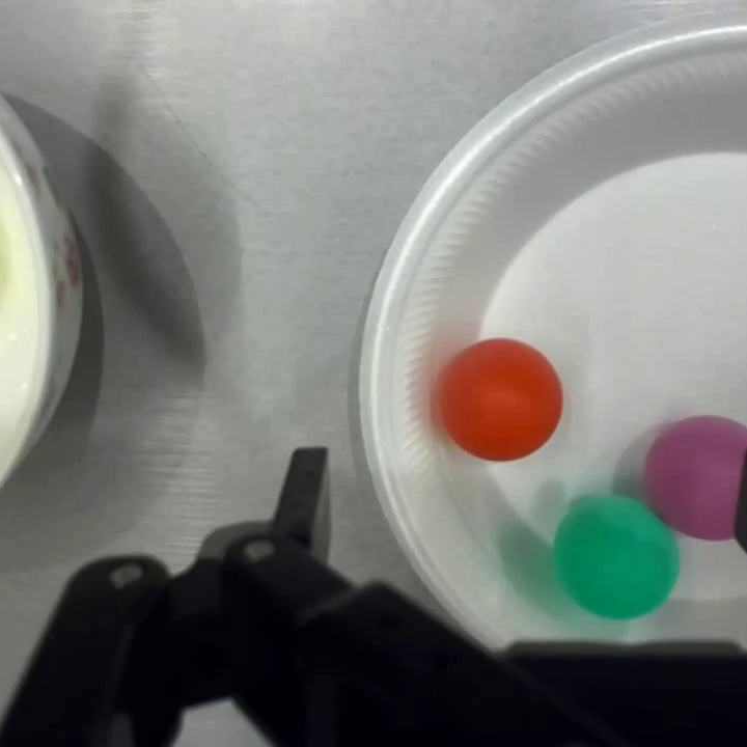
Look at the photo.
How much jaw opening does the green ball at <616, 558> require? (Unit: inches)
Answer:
It's about 1.5 inches across.
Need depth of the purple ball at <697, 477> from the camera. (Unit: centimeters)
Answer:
Maybe 22.9 centimeters.
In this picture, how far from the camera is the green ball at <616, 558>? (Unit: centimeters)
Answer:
23.3 centimeters.
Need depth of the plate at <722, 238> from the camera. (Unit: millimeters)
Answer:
The depth is 249 millimeters.
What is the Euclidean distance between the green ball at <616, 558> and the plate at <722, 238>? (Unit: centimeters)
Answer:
It comes to 11.0 centimeters.
